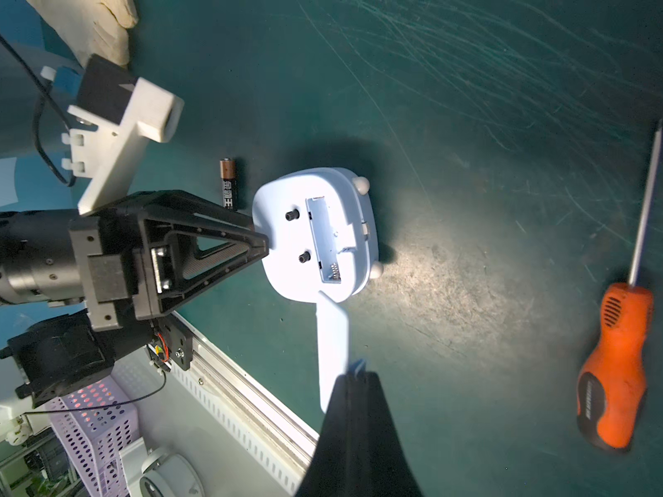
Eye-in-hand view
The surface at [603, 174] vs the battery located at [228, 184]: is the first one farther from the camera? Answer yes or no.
No.

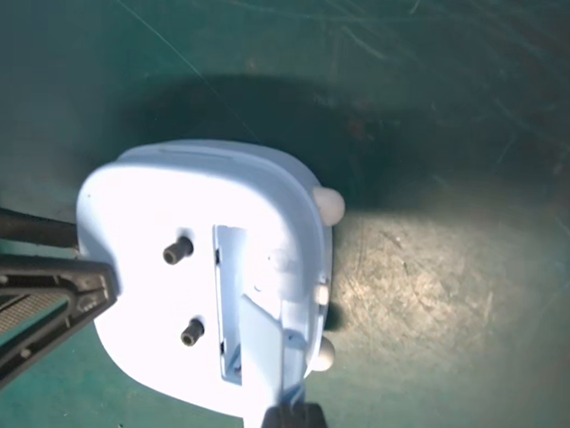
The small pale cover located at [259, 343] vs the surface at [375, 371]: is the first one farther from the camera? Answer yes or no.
No.

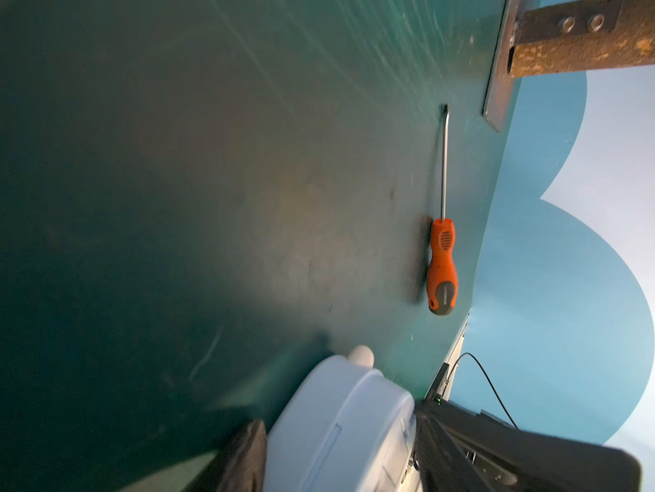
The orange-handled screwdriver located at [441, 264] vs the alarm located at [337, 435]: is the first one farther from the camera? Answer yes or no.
Yes.

